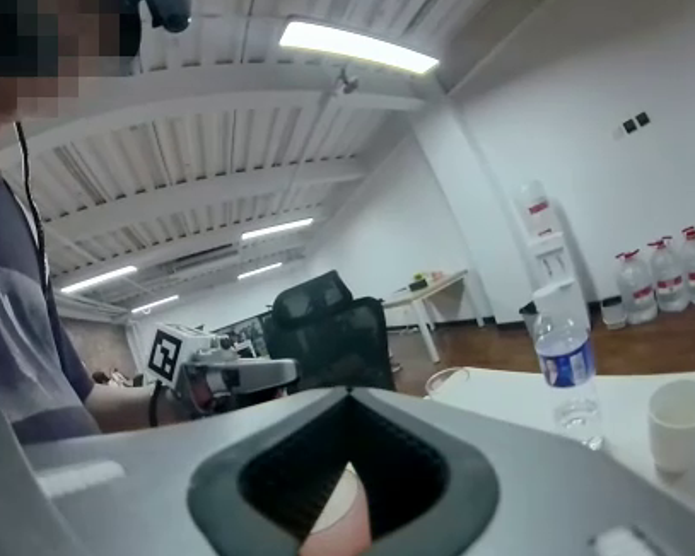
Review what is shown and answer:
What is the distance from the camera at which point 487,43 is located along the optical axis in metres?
1.672

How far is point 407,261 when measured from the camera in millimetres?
3660

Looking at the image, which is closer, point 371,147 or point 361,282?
point 371,147

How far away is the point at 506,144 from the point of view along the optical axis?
79.17 inches

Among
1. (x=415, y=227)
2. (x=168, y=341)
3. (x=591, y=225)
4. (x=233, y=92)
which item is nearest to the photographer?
(x=168, y=341)

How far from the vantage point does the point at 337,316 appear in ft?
3.295

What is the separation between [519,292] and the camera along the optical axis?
2.195 meters

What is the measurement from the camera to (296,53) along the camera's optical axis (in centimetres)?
156.7

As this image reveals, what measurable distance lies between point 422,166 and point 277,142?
176.4 centimetres

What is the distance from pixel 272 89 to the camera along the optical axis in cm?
153.5

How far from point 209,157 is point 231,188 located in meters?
0.487

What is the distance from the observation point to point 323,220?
4.928 m

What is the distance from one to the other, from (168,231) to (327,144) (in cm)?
270.2

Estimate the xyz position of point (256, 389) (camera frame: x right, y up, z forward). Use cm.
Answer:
(-9.3, -11.5, 24.7)

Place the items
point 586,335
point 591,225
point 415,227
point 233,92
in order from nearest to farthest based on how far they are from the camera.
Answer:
point 586,335 < point 233,92 < point 591,225 < point 415,227

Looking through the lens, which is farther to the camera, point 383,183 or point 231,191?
point 383,183

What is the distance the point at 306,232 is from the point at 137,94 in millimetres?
3925

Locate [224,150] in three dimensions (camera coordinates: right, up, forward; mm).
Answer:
(-1328, 1351, 2433)

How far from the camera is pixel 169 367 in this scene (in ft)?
0.839

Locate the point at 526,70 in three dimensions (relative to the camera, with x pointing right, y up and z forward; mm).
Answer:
(1576, 1810, 1572)

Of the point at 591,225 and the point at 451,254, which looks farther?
the point at 451,254

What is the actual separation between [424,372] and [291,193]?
10.874 feet

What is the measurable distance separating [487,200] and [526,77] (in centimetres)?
120.9
